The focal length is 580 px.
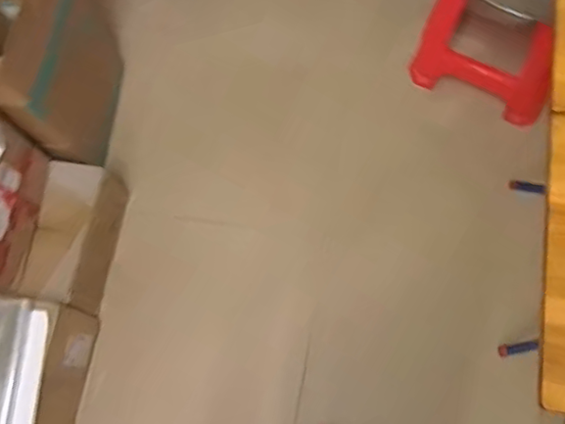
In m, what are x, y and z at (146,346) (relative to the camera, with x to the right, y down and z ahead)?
(-0.348, 0.345, 1.512)

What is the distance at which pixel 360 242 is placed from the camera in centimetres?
151.0

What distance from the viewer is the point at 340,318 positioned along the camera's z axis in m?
1.466

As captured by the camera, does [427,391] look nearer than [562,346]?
No

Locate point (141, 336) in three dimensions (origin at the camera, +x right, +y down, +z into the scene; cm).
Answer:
(-36.1, 32.1, 151.9)

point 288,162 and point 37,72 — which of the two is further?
point 288,162

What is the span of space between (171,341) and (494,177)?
97.3 centimetres

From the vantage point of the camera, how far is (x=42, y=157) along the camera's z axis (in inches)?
59.41

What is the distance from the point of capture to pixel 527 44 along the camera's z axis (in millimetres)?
1485

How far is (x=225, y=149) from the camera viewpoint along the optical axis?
5.518 feet

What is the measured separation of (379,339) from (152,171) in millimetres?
820

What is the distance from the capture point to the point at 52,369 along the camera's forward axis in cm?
132.2

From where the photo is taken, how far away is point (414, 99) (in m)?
1.632

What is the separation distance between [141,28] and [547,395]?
5.843ft

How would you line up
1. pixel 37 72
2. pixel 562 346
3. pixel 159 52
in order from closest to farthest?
pixel 562 346, pixel 37 72, pixel 159 52

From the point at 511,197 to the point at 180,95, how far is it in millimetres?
1046

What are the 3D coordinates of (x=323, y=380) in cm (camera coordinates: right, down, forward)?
(10.4, 42.2, 143.8)

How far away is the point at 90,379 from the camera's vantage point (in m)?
1.492

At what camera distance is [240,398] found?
144.8 cm

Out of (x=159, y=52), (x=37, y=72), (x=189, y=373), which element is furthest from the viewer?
(x=159, y=52)

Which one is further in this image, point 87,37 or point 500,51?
point 500,51

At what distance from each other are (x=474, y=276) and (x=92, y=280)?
99.3cm

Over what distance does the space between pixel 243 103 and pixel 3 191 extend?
2.261 feet
